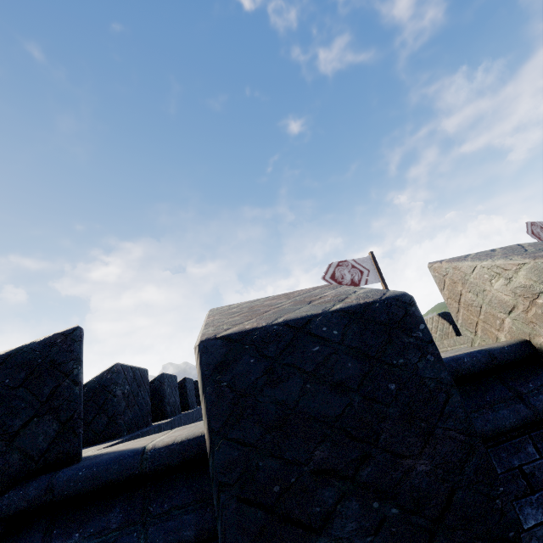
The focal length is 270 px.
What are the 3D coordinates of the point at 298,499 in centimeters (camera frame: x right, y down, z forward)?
(12, 103, 123)

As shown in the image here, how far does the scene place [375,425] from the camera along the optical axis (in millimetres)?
1374

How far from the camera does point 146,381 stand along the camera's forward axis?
4945 mm

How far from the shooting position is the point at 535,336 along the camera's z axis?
218 cm

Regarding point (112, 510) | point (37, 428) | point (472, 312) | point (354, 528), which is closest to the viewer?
point (354, 528)

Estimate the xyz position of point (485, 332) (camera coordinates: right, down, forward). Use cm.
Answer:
(205, 58, 260)

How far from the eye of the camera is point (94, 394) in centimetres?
376

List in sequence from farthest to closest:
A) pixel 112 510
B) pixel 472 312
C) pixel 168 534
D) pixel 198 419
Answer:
pixel 198 419 > pixel 472 312 > pixel 112 510 > pixel 168 534

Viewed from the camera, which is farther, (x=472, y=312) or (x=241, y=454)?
(x=472, y=312)

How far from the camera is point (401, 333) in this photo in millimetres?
1578

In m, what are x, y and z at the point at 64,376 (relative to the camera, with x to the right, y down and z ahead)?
(-1.52, 0.77, 2.00)

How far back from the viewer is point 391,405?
4.66 ft

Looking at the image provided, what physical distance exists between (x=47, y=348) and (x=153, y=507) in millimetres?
1323

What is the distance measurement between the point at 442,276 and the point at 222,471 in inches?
113

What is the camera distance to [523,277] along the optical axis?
2.19 meters

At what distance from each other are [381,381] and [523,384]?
1.47 metres

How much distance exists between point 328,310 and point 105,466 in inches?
64.9

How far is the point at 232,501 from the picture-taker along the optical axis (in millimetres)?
1202

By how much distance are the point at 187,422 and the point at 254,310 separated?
5.60 m

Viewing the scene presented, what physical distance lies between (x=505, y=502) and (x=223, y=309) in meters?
2.13

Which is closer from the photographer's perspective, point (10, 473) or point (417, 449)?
point (417, 449)

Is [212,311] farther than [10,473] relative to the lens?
Yes

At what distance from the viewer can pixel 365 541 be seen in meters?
1.19
